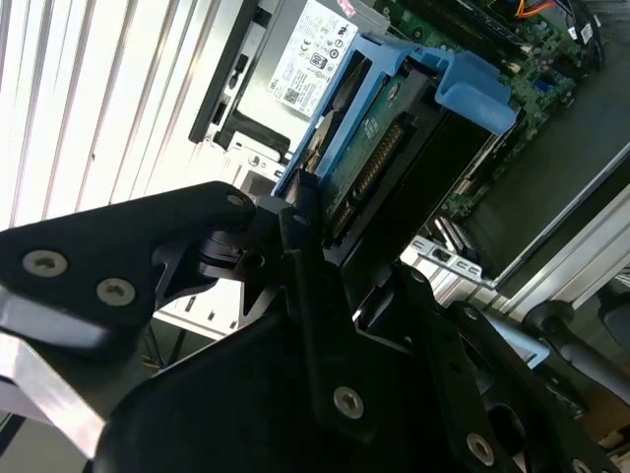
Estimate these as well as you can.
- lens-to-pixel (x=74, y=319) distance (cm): 6
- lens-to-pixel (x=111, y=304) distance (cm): 7
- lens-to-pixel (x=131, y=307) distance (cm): 7
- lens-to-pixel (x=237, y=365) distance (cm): 7
